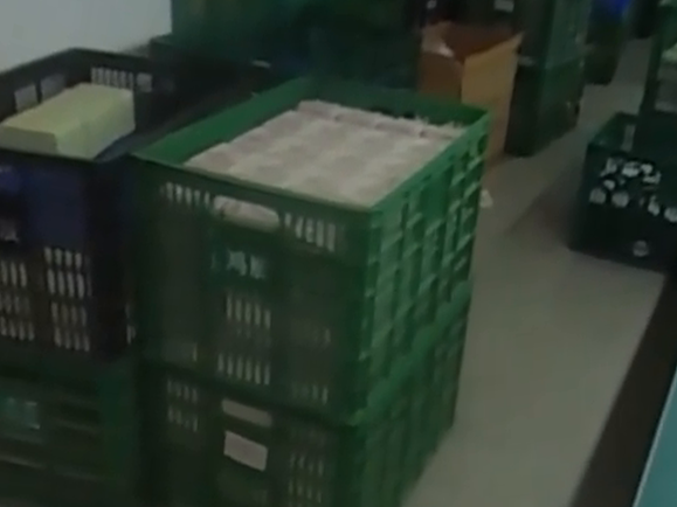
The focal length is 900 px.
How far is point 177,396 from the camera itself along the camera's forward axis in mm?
1640

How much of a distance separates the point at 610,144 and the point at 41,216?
172.7 cm

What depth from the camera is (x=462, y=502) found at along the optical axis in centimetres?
182.2

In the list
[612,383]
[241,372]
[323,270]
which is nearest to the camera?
[323,270]

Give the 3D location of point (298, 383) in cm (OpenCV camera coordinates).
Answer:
(-6.8, 22.3, 154.3)

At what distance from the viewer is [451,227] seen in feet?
5.67

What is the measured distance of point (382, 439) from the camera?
1.65m

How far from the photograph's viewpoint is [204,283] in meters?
1.52

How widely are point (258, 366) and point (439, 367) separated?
1.531 feet

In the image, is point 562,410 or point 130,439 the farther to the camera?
point 562,410

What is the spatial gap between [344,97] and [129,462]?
0.83m

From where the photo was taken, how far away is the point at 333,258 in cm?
139.9

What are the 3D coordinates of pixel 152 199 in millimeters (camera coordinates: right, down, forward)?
(-303, -89, 1484)

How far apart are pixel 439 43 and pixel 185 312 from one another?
1.62m

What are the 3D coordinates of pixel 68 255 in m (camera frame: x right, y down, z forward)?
(-0.456, 0.003, 1.547)

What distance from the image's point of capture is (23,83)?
1.90 meters

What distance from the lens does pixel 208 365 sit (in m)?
1.59

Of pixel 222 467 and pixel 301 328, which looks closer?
pixel 301 328

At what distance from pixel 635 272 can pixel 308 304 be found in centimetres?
157.8

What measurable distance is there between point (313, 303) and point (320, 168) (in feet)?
0.86

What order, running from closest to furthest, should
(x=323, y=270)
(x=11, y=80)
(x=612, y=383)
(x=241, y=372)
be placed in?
(x=323, y=270)
(x=241, y=372)
(x=11, y=80)
(x=612, y=383)

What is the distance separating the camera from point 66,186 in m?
1.51

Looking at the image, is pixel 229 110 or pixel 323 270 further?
pixel 229 110
